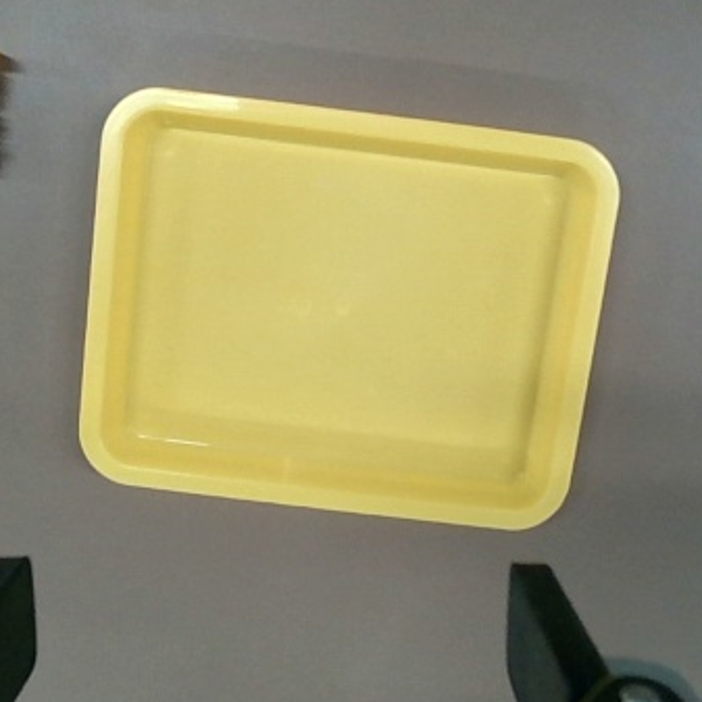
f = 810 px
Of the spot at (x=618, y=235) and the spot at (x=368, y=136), the spot at (x=618, y=235) is lower.
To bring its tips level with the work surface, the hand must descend 39 centimeters.
